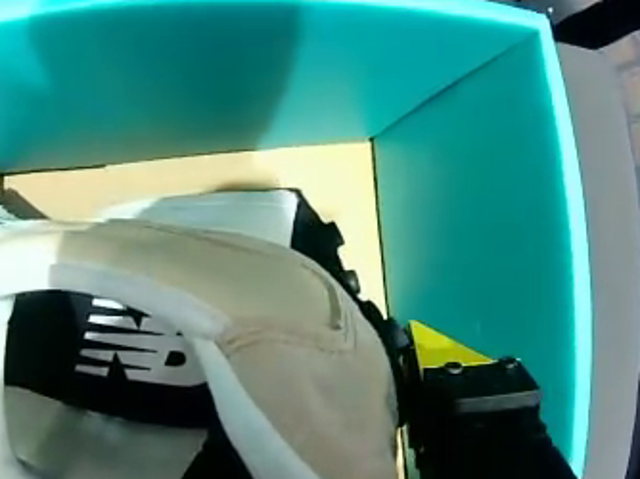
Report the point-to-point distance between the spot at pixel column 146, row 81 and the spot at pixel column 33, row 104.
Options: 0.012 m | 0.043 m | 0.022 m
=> 0.043 m
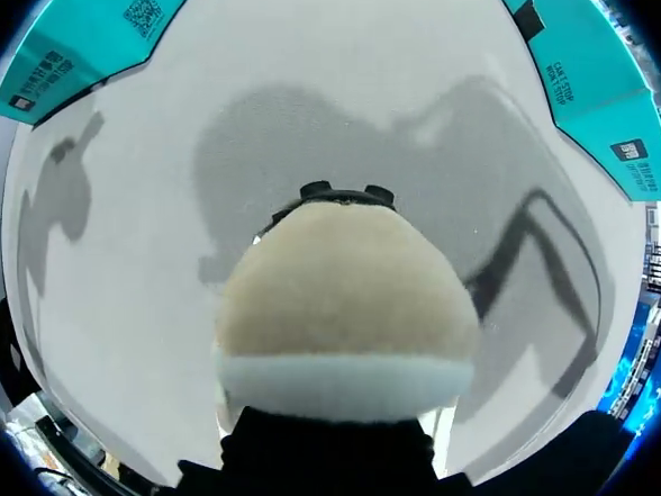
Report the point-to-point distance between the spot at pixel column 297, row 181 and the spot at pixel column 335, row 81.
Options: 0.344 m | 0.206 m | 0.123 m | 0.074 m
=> 0.074 m
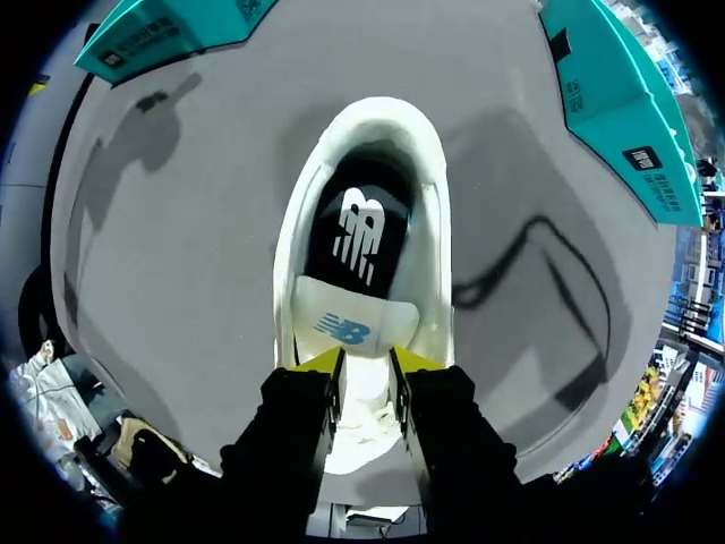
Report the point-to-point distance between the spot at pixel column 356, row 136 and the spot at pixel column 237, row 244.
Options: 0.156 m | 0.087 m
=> 0.156 m
